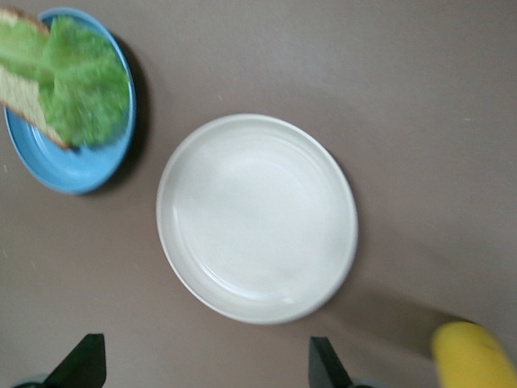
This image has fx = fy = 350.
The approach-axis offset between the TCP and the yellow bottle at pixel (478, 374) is 5.6cm.
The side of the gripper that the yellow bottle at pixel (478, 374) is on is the right.
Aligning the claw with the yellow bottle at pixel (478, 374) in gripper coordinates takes 17.3cm right and 5.1cm down.
